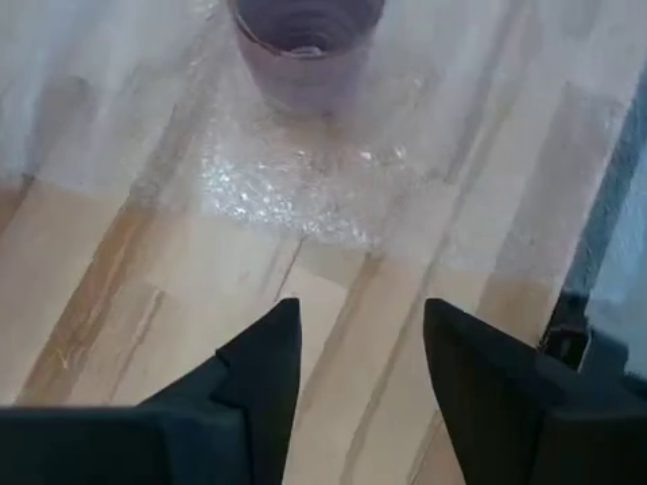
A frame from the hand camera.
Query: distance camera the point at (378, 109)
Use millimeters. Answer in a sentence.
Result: The point at (378, 109) has a depth from the camera of 331 millimeters.
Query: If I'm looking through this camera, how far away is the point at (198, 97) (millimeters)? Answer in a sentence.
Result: From the lens, the point at (198, 97) is about 333 millimeters away.
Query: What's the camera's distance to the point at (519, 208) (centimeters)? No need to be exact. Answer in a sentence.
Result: In this image, the depth of the point at (519, 208) is roughly 32 centimeters.
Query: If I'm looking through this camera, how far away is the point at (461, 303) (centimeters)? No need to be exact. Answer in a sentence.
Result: The depth of the point at (461, 303) is 31 centimeters.
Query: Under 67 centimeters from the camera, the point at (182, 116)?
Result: yes
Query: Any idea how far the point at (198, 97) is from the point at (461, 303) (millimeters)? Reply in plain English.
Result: Straight-line distance, the point at (198, 97) to the point at (461, 303): 248 millimeters.
